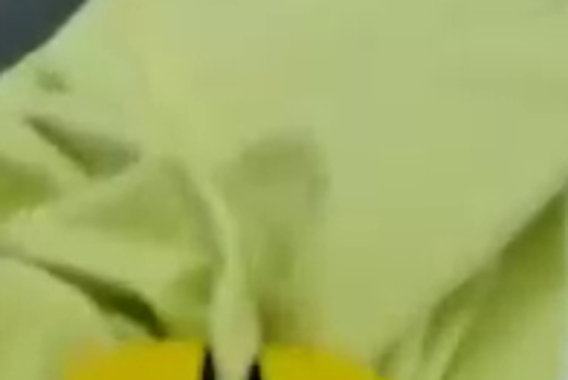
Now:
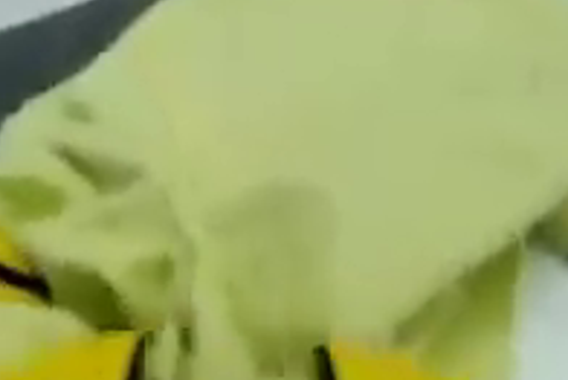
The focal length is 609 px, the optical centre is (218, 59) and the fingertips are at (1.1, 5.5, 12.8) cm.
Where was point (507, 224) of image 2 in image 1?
[549, 169]
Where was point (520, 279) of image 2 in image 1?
out of view
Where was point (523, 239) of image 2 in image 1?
[566, 185]
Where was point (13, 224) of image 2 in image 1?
out of view
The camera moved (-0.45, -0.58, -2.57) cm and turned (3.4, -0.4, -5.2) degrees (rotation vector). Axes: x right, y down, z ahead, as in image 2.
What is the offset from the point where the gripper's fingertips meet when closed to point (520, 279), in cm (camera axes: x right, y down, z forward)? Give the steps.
In image 1: out of view, so can't triangulate
Depth by eye ~ 13.8 cm
Right of the camera ~ 7.9 cm
Down from the camera ~ 5.8 cm
From the fingertips = (right, down, depth) - fingertips = (7.9, 5.8, 13.8) - (1.1, 5.5, 12.8) = (6.8, 0.3, 1.0) cm
Between the fingers? no
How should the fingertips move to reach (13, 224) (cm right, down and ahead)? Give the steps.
In image 1: out of view, so can't triangulate
Depth by eye ~ 19.0 cm
Right of the camera ~ -6.9 cm
Down from the camera ~ 5.5 cm
From the fingertips = (right, down, depth) - fingertips = (-6.9, 5.5, 19.0) - (1.1, 5.5, 12.8) = (-8.0, 0.0, 6.2) cm
Between the fingers? no
